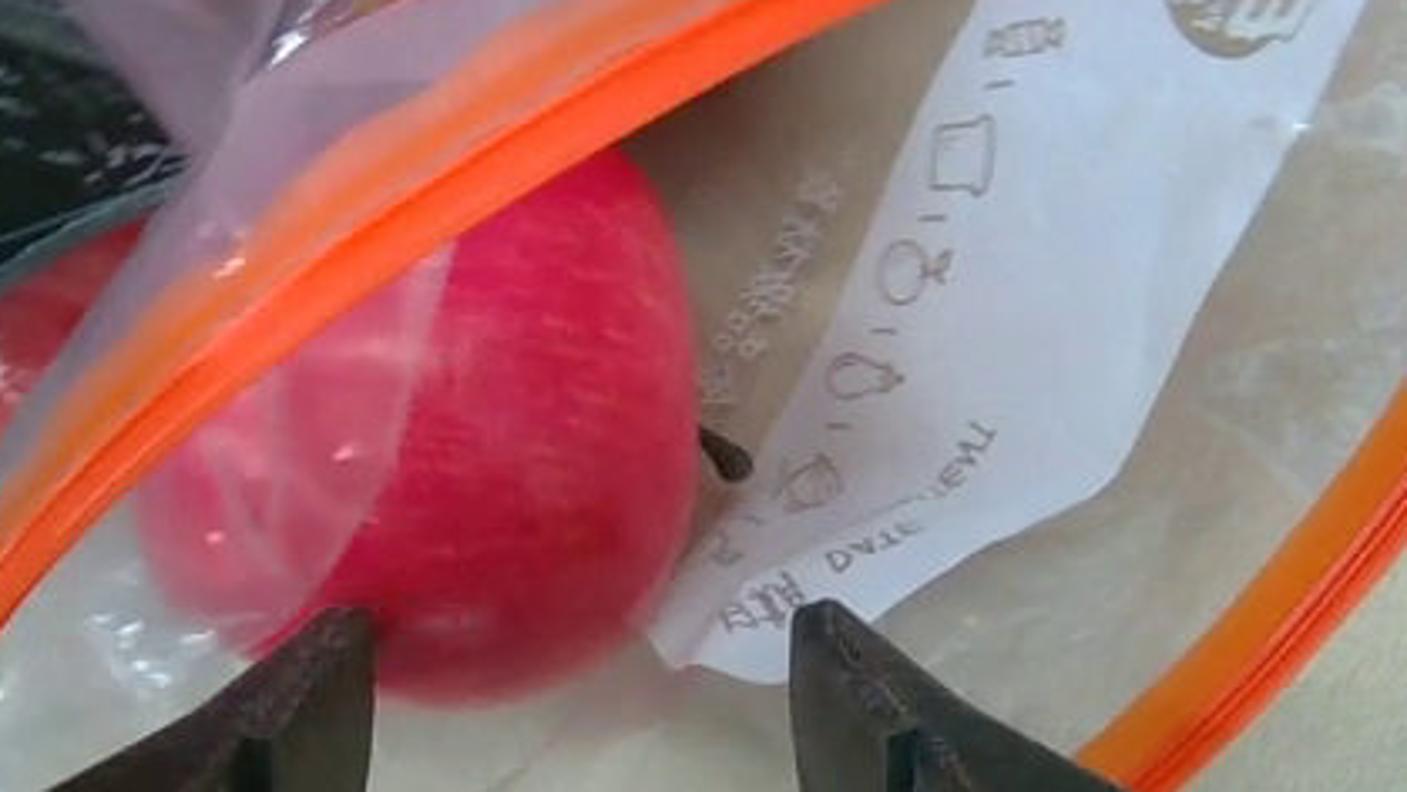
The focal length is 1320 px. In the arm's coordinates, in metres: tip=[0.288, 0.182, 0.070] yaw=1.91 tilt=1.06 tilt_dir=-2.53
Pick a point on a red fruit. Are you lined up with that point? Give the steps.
Red fruit: pixel (518, 541)
Where the gripper would land if lowered straight down: (609, 630)
Offset right in the image: about -0.005 m
Offset up in the image: about 0.010 m
Image right, in the arm's axes = (cos(yaw), sin(yaw)) = (cos(1.91), sin(1.91)) = (-0.333, 0.943)
Image up, in the arm's axes = (-sin(yaw), cos(yaw)) = (-0.943, -0.333)
Move = offset right * image right + offset up * image up = -0.005 * (-0.333, 0.943) + 0.010 * (-0.943, -0.333) = (-0.008, -0.008) m
Goal = tip + move = (0.288, 0.182) + (-0.008, -0.008) = (0.280, 0.174) m
Length of the move = sqrt((-0.008)^2 + (-0.008)^2) = 0.011 m
Lined up (within 0.02 m)? 0.011 < 0.02, so yes
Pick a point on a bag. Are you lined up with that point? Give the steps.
Bag: pixel (1109, 72)
Where the gripper would land if lowered straight down: (609, 630)
Offset right in the image: about 0.057 m
Offset up in the image: about 0.073 m
Image right, in the arm's axes = (cos(yaw), sin(yaw)) = (cos(1.91), sin(1.91)) = (-0.333, 0.943)
Image up, in the arm's axes = (-sin(yaw), cos(yaw)) = (-0.943, -0.333)
Move = offset right * image right + offset up * image up = 0.057 * (-0.333, 0.943) + 0.073 * (-0.943, -0.333) = (-0.088, 0.029) m
Goal = tip + move = (0.288, 0.182) + (-0.088, 0.029) = (0.200, 0.211) m
Length of the move = sqrt((-0.088)^2 + 0.029^2) = 0.093 m
Lined up (within 0.02 m)? 0.093 >= 0.02, so no
